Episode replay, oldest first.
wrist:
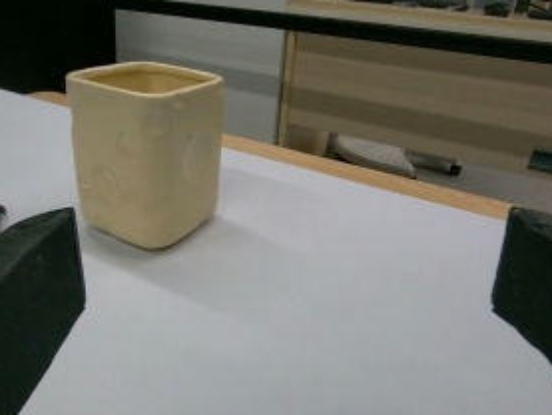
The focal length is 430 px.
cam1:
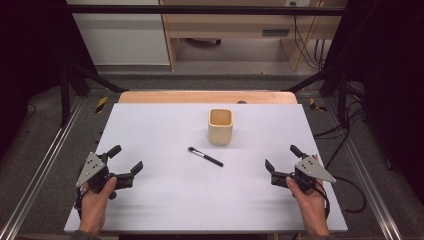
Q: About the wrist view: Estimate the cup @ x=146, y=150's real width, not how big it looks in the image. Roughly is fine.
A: It's about 96 mm across.
